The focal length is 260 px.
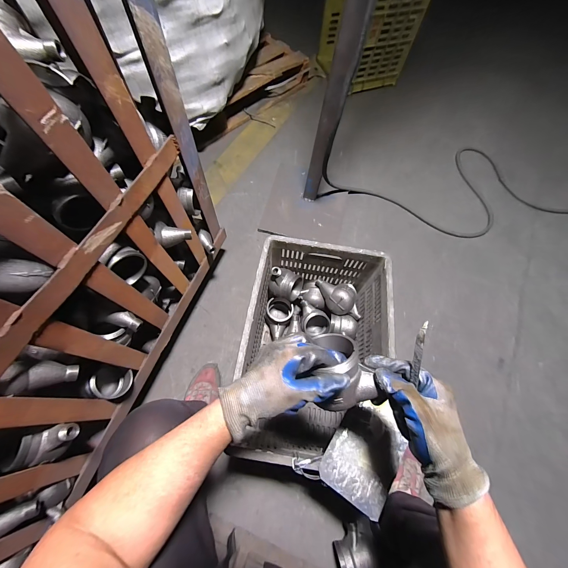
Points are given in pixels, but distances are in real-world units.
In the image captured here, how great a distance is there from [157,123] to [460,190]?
119.8cm

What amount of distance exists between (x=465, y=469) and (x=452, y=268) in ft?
2.87

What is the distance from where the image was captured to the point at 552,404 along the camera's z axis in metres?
0.78

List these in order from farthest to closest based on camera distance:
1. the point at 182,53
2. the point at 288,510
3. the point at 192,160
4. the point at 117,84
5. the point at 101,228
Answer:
1. the point at 182,53
2. the point at 288,510
3. the point at 192,160
4. the point at 101,228
5. the point at 117,84

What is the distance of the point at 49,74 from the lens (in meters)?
0.38

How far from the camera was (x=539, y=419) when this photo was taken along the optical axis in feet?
2.47

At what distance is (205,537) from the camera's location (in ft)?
1.13

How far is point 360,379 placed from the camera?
335 mm

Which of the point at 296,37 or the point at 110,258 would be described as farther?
the point at 296,37

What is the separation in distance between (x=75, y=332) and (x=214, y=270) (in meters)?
0.50

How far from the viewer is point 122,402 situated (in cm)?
59.4

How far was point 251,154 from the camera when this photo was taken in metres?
1.13

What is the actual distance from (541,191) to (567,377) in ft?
2.67

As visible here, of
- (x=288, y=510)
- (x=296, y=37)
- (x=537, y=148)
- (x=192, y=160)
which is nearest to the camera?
(x=192, y=160)

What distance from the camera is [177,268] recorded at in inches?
25.35

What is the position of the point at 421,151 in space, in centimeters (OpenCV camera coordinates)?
(63.7, -61.3, 121.4)

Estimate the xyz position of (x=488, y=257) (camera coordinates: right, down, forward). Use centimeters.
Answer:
(78.4, -10.0, 100.0)

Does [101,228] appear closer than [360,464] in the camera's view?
Yes

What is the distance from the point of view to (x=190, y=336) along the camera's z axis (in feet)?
2.65

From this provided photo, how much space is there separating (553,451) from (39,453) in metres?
1.19

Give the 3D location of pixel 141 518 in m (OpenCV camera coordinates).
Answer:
(-0.136, 0.225, 0.250)

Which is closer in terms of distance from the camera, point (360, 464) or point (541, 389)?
point (360, 464)

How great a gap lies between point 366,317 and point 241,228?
55.5 centimetres
